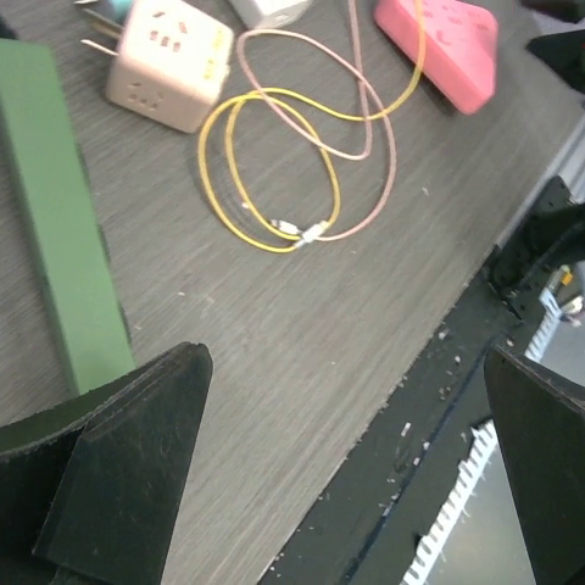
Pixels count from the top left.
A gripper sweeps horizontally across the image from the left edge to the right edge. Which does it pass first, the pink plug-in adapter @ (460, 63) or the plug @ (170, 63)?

The plug.

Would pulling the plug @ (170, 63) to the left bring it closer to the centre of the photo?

No.

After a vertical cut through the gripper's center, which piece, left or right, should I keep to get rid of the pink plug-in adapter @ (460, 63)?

Left.

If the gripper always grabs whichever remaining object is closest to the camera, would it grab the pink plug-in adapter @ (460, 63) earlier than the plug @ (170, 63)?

No.

